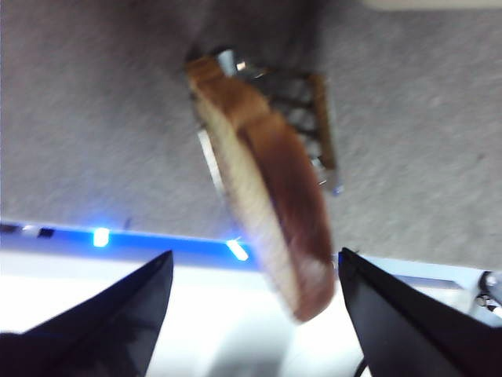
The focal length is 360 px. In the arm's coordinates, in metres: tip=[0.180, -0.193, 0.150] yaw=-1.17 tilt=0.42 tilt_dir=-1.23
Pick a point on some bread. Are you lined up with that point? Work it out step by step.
Bread: at (266, 188)
Going straight down, the gripper lands at: (172, 162)
Error right in the image ≈ 0.014 m
Error up in the image ≈ 0.021 m (measured in the arm's xy plane; from this camera angle, the point appears below the landing spot)
Image right, in the arm's axes = (cos(yaw), sin(yaw)) = (cos(-1.17), sin(-1.17)) = (0.390, -0.921)
Image up, in the arm's axes = (-sin(yaw), cos(yaw)) = (0.921, 0.390)
Move = error right × image right + error up × image up = 0.014 × (0.390, -0.921) + 0.021 × (0.921, 0.390) = (0.025, -0.005) m
New position = tip + move = (0.180, -0.193) + (0.025, -0.005) = (0.205, -0.198) m
Length of the move = √(0.025² + (-0.005)²) = 0.025 m
Lined up (within 0.02 m)? 0.025 ≥ 0.02, so no
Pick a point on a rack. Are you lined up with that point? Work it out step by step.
Rack: at (318, 118)
Going straight down, the gripper lands at: (172, 162)
Error right in the image ≈ 0.113 m
Error up in the image ≈ 0.021 m
Image right, in the arm's axes = (cos(yaw), sin(yaw)) = (cos(-1.17), sin(-1.17)) = (0.390, -0.921)
Image up, in the arm's axes = (-sin(yaw), cos(yaw)) = (0.921, 0.390)
Move = error right × image right + error up × image up = 0.113 × (0.390, -0.921) + 0.021 × (0.921, 0.390) = (0.063, -0.096) m
New position = tip + move = (0.180, -0.193) + (0.063, -0.096) = (0.243, -0.289) m
Length of the move = √(0.063² + (-0.096)²) = 0.115 m
Lined up (within 0.02 m)? 0.115 ≥ 0.02, so no
